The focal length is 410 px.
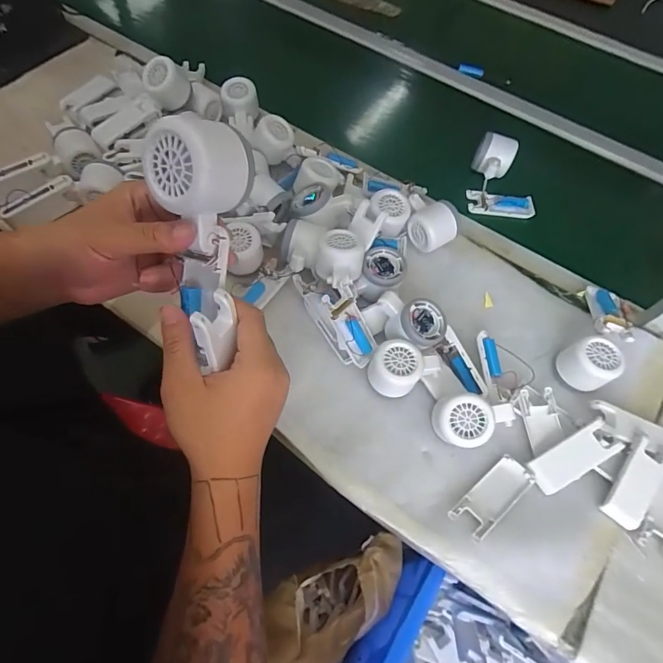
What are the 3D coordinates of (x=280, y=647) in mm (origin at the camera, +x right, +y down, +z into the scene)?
(-67, 404, 503)

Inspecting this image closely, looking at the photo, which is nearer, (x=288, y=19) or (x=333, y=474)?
(x=333, y=474)

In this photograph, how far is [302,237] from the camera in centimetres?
54.0

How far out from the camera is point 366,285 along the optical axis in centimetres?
53.7

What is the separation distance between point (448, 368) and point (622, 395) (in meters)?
0.215

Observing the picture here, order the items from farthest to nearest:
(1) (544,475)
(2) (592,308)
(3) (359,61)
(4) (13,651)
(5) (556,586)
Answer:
(3) (359,61) → (2) (592,308) → (1) (544,475) → (5) (556,586) → (4) (13,651)

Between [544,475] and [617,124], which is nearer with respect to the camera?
[544,475]

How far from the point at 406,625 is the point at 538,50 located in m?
1.172

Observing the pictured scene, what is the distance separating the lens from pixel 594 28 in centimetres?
101.6

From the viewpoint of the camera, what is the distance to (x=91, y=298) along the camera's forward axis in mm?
322

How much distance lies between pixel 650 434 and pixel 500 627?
0.316 metres

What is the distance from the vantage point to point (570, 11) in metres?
1.028

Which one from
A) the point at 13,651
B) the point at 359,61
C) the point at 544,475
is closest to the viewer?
the point at 13,651

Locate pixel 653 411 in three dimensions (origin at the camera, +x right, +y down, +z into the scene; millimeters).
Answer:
(393, 100, 530)

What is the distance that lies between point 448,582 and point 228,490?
1.323 feet

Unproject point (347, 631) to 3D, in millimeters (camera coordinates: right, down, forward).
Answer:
(19, 377, 500)

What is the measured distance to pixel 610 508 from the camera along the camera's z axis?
45.5 cm

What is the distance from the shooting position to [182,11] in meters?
1.118

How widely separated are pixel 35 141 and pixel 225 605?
0.749 m

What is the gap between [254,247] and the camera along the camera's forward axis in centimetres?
53.8

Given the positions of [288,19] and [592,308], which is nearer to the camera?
[592,308]

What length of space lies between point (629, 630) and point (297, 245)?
1.780ft

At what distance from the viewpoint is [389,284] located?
531mm
